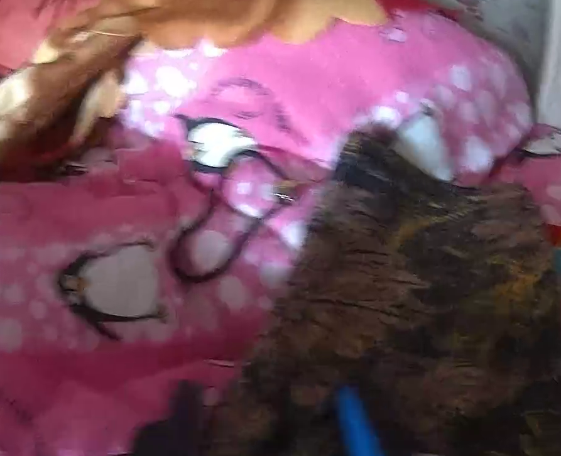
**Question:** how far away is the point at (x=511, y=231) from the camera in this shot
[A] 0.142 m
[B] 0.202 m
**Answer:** A

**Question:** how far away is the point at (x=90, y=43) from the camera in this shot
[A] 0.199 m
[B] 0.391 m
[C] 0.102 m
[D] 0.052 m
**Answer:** A

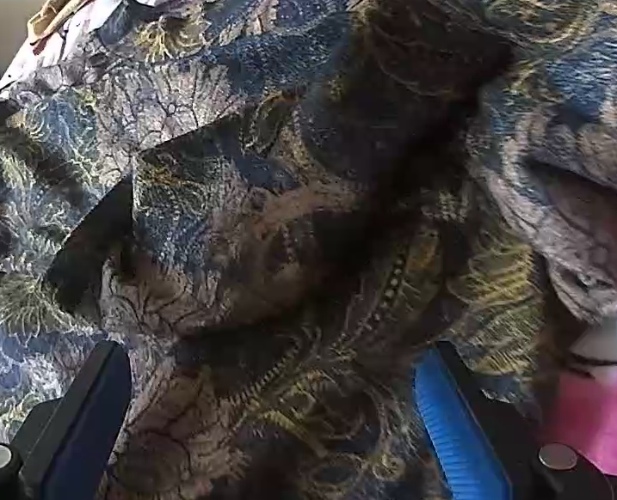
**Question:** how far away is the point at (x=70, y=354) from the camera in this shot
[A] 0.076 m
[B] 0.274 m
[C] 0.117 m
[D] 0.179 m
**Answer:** B

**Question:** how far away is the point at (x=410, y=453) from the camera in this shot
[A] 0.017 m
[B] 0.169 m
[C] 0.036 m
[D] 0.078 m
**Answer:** B

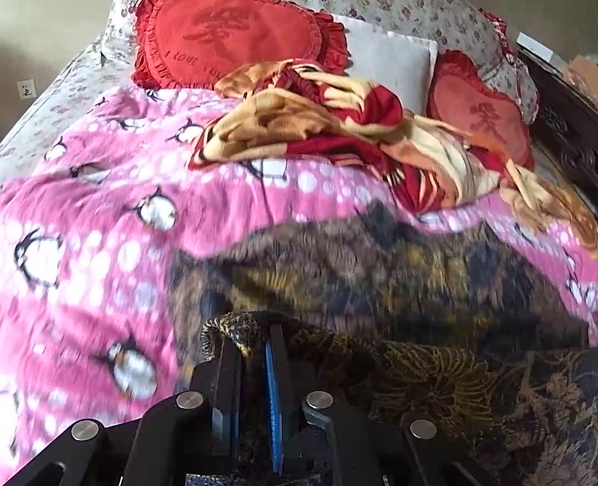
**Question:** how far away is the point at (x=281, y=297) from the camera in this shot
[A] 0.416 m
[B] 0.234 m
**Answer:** B

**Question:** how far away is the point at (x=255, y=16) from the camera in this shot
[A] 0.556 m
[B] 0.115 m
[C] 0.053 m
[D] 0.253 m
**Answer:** A

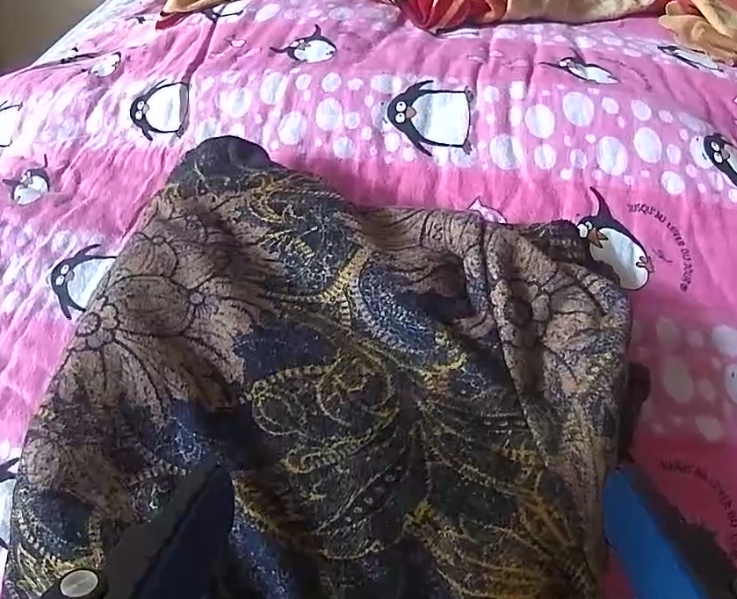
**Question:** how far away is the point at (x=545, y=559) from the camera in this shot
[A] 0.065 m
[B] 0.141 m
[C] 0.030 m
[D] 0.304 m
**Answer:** B

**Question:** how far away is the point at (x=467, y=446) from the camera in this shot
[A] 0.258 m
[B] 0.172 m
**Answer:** B

